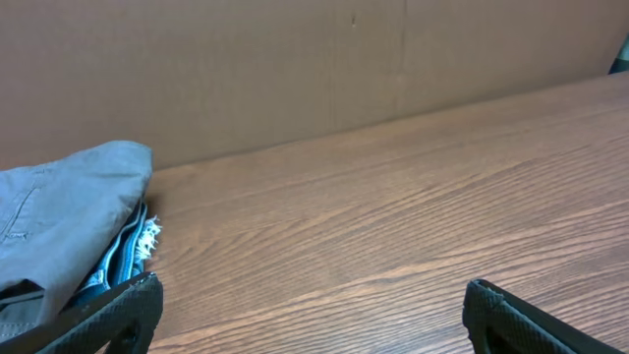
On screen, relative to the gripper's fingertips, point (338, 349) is lower.
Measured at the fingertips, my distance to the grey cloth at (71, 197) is 0.394 m.
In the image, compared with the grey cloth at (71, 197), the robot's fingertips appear lower.
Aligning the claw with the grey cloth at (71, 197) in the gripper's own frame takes 0.285 m left and 0.110 m down.
